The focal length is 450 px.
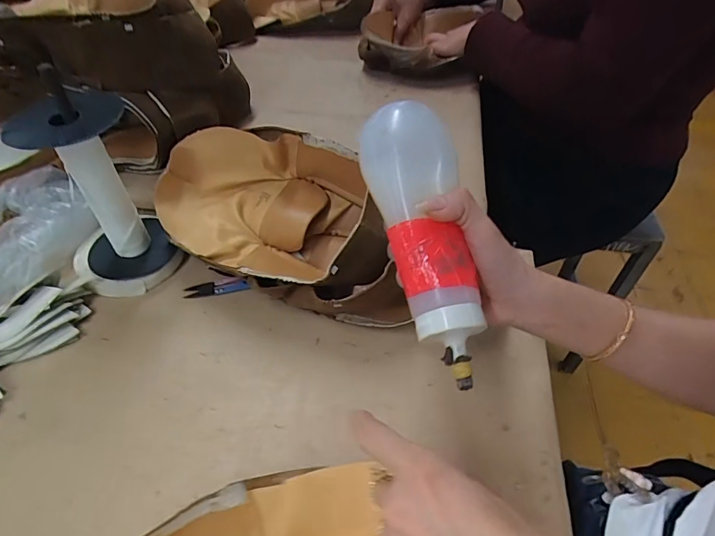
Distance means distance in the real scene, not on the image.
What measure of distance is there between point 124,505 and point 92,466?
0.149ft

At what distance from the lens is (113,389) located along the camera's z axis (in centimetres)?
41.0

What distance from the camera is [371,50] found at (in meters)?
0.770

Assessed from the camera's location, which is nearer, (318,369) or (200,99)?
(318,369)

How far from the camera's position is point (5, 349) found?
0.426m

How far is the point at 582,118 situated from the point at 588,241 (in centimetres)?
24.1

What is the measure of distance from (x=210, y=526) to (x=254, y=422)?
0.298ft

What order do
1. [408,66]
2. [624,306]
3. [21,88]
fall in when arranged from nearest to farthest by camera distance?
[624,306], [21,88], [408,66]

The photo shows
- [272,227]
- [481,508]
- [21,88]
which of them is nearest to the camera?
[481,508]

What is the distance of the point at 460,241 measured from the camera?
11.69 inches

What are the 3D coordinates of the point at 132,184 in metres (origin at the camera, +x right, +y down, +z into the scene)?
(-0.290, -0.107, 0.576)

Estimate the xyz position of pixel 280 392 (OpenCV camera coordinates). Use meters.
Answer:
(-0.070, 0.113, 0.408)

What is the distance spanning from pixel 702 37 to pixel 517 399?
1.722 feet

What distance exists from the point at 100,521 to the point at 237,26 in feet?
2.753

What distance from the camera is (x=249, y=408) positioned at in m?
0.398

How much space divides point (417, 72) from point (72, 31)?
50.2 cm

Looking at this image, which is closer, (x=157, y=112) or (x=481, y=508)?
(x=481, y=508)

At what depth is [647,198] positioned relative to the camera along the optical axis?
2.477 ft

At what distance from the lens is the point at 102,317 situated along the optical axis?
0.467 meters

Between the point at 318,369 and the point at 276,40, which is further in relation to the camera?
the point at 276,40

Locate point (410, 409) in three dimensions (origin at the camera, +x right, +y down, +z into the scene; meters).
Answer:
(0.046, 0.125, 0.394)

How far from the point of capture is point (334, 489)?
11.96 inches

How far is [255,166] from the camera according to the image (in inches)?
19.26
